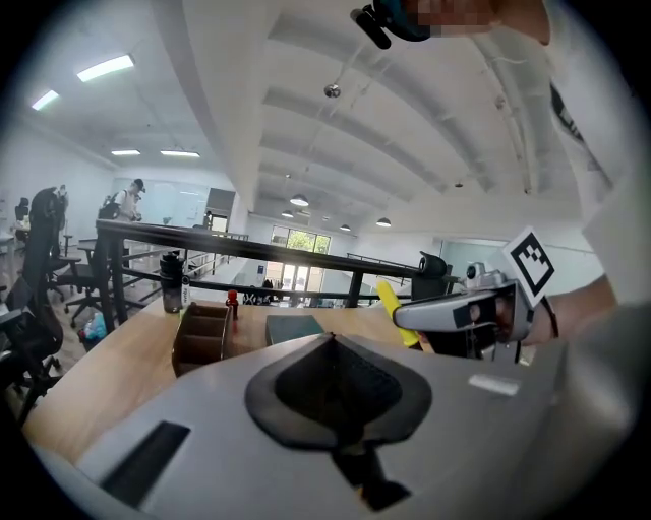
Operator: distance camera the spot at column 272, row 266
[m]
Robot: 7.50 metres.
Operator: i need the depth for the yellow handle located at column 388, row 295
[m]
Robot: 0.19 metres.
Operator: is the spot at column 313, row 142 behind the spot at column 295, row 181 depth-wise
Robot: No.
Operator: Which is the more faraway one, the spot at column 333, row 170 or the spot at column 258, row 345?
Robot: The spot at column 333, row 170.
Operator: Estimate depth: the spot at column 427, row 205. [m]
Robot: 4.76 metres.
Operator: What depth would a depth sensor at the camera report for the spot at column 272, row 163, in m?
Robot: 4.42 metres.
